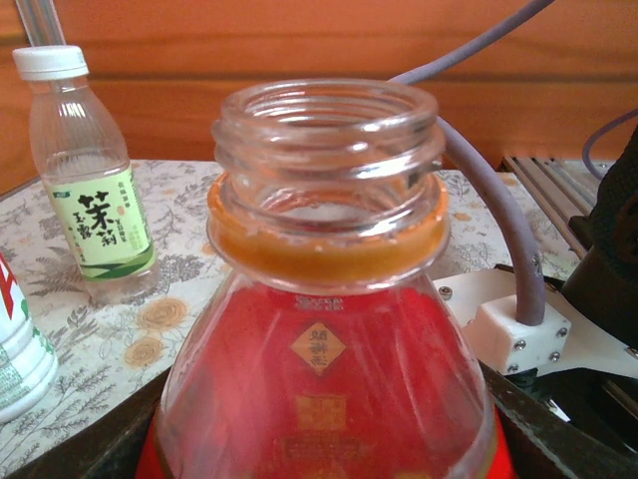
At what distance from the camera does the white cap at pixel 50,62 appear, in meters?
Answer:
0.246 m.
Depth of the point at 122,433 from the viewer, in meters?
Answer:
Roughly 0.064 m from the viewpoint.
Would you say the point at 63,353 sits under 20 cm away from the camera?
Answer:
Nope.
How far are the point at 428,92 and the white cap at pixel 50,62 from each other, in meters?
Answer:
Somewhere around 0.493 m.
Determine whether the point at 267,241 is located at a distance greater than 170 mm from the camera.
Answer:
Nope.
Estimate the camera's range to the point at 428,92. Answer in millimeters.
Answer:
Around 588 mm.
